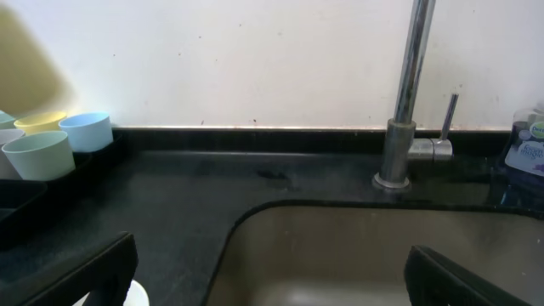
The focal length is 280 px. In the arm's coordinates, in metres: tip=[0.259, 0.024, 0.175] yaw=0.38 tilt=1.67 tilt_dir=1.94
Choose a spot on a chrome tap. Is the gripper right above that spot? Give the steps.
Chrome tap: pixel (408, 102)
Where the gripper would land: below the image
Error right in the image ~ 0.168 m
Error up in the image ~ 0.319 m
Image right, in the arm's axes = (cos(yaw), sin(yaw)) = (cos(0.38), sin(0.38)) = (0.929, 0.371)
Image up, in the arm's axes = (-sin(yaw), cos(yaw)) = (-0.371, 0.929)
Move = error right * image right + error up * image up = 0.168 * (0.929, 0.371) + 0.319 * (-0.371, 0.929) = (0.038, 0.359) m
New position = tip + move = (0.259, 0.024) + (0.038, 0.359) = (0.297, 0.383) m
Distance to move = sqrt(0.038**2 + 0.359**2) = 0.361 m
Lined up (within 0.02 m)? 0.361 >= 0.02, so no
